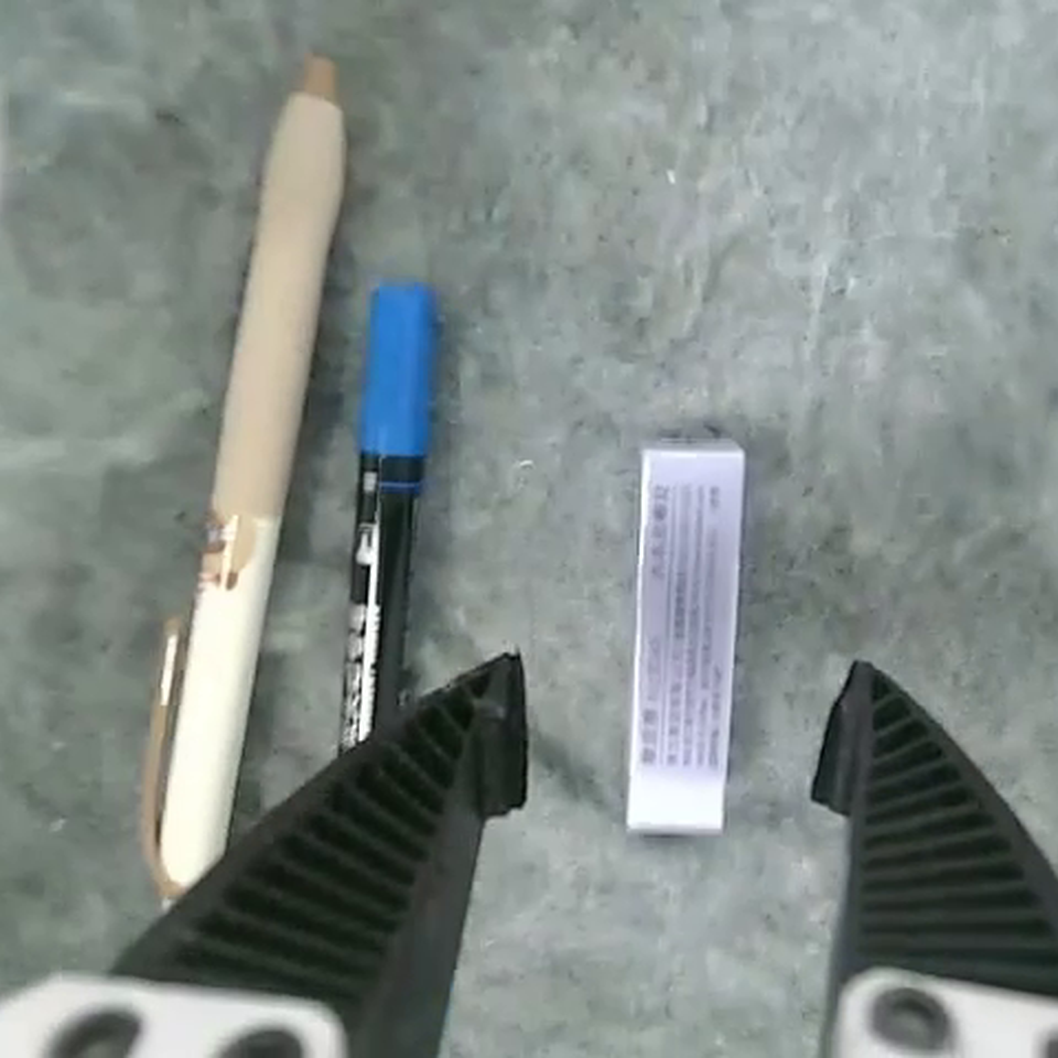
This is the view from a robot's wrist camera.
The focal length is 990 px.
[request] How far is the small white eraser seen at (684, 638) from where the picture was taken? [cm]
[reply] ~15.3 centimeters
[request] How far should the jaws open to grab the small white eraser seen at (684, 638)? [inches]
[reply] ~0.6 inches
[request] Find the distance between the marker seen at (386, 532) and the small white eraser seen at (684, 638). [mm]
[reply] ~49 millimeters
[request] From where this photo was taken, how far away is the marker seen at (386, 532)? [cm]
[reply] ~15.5 centimeters
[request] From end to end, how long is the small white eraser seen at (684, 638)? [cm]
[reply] ~6.2 centimeters
